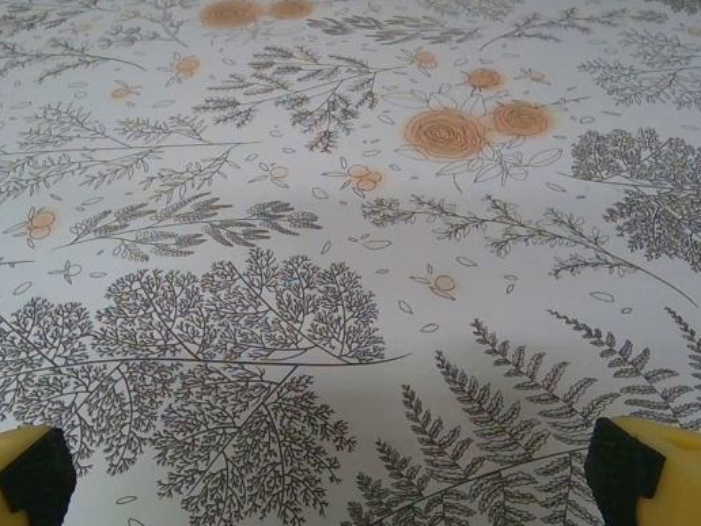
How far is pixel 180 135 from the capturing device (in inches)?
10.38

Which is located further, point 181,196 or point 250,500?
point 181,196

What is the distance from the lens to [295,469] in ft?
0.536

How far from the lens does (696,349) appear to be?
19.2 centimetres

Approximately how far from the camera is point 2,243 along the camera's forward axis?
0.715 feet

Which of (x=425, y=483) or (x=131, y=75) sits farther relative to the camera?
(x=131, y=75)

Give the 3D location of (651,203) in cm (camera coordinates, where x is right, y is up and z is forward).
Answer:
(13.2, 2.6, 23.7)

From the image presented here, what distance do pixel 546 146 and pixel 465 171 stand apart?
4.7cm

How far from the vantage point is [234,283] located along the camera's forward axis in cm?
20.7

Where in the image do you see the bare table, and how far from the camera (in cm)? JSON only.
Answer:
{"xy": [319, 192], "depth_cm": 23.9}

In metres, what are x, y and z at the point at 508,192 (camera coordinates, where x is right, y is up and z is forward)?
(0.071, 0.032, 0.240)

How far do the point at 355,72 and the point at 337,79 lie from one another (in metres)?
0.013

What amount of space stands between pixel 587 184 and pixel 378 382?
0.139m

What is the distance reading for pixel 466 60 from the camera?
1.014 ft

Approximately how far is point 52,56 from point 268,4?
0.143 meters

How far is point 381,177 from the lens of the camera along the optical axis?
0.245m

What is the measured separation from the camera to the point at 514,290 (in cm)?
20.7

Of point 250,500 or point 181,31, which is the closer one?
point 250,500
